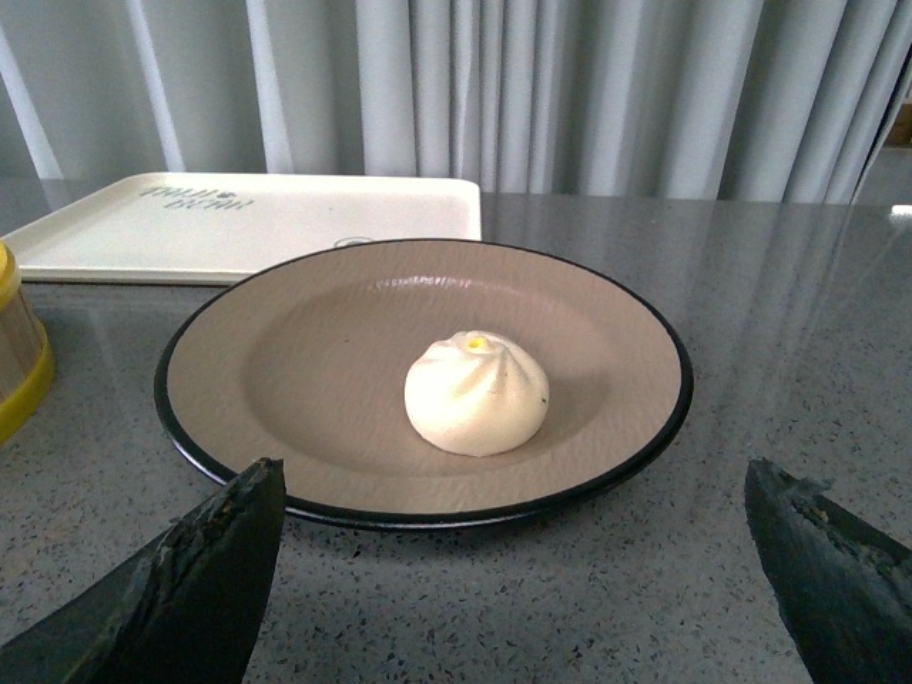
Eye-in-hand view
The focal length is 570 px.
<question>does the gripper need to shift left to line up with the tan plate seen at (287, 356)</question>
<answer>yes</answer>
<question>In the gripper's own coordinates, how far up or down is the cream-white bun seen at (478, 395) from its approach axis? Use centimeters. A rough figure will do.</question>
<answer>down: 5 centimeters</answer>
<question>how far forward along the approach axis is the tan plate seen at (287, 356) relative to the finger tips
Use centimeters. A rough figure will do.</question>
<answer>15 centimeters</answer>
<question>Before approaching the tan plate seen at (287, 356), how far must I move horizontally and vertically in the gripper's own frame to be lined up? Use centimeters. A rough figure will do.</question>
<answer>left: 9 centimeters and down: 7 centimeters</answer>
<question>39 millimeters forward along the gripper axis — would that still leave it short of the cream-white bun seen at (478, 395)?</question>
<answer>yes</answer>
